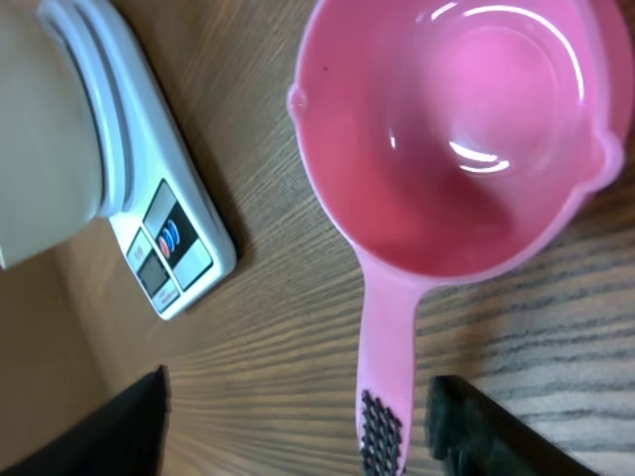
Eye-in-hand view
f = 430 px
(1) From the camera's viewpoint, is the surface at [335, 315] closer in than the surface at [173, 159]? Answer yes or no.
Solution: Yes
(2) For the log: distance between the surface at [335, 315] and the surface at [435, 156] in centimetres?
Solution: Approx. 9.5 centimetres
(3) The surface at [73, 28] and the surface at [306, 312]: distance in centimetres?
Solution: Approx. 20.5 centimetres
